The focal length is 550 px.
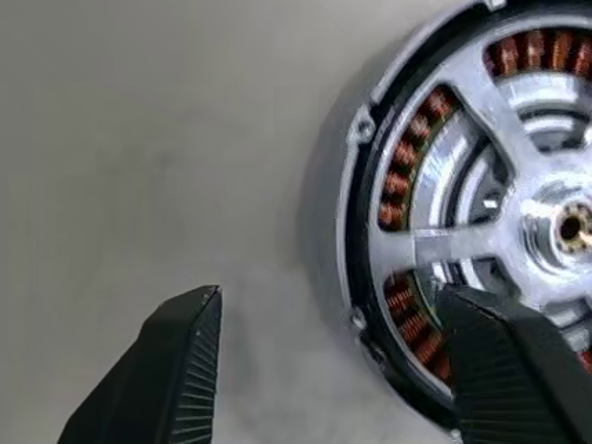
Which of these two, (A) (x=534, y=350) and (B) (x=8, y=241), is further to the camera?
(B) (x=8, y=241)

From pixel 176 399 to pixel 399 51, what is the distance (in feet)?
0.290

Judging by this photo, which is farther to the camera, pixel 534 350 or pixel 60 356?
pixel 60 356

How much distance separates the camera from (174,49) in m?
0.109

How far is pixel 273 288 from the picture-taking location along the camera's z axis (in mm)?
120

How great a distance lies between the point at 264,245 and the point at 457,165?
43mm

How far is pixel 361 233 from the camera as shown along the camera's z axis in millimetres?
115

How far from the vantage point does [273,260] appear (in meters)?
0.119

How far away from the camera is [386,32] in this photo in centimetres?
12.1

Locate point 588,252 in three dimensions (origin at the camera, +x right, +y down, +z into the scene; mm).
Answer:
(61, 6, 117)

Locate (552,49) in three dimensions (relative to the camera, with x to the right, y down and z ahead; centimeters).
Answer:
(5.3, -3.5, 11.6)

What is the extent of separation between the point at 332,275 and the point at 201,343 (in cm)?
4.2

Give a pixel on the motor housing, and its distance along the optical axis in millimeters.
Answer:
(385,206), 116 millimeters

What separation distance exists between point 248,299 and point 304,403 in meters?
0.029

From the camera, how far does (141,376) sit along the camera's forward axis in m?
0.070

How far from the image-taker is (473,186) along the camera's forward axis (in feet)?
0.380

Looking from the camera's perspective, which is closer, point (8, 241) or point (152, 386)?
point (152, 386)

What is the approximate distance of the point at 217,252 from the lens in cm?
11.5
